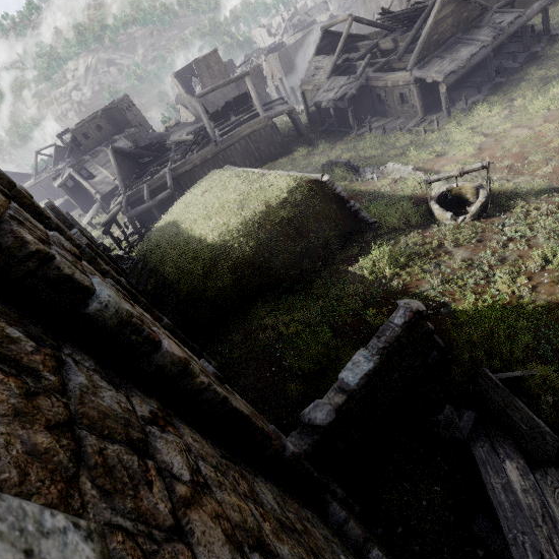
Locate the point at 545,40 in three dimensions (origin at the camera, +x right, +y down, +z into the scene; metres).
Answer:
(19.41, -17.48, 23.12)

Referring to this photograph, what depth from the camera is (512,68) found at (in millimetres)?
22750

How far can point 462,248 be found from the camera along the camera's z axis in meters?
11.0

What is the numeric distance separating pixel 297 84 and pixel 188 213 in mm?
58242

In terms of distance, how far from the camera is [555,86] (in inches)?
698

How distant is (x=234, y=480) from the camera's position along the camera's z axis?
2.50 metres

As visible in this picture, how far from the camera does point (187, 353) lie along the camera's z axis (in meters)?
3.79

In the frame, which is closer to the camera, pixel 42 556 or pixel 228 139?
pixel 42 556

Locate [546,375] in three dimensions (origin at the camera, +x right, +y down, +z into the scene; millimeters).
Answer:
(5480, 1968, 6527)

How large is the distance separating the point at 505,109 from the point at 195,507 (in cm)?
2530

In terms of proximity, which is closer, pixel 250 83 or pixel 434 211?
pixel 434 211

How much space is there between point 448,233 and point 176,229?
11139 millimetres

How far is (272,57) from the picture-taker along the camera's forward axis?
192 feet

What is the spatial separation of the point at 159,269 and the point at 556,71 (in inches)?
1029

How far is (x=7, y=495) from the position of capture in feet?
2.58

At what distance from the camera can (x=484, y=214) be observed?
471 inches

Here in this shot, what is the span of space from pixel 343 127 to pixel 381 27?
934 cm

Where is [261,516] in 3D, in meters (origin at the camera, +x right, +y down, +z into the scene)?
(-0.12, 1.67, 2.30)

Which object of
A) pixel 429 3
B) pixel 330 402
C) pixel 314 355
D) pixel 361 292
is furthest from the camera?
pixel 429 3

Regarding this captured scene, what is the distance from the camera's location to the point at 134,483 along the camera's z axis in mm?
1373

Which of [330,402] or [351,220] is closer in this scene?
[330,402]

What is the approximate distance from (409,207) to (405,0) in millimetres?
33044

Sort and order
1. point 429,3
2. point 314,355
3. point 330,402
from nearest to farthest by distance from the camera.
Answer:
point 330,402 < point 314,355 < point 429,3
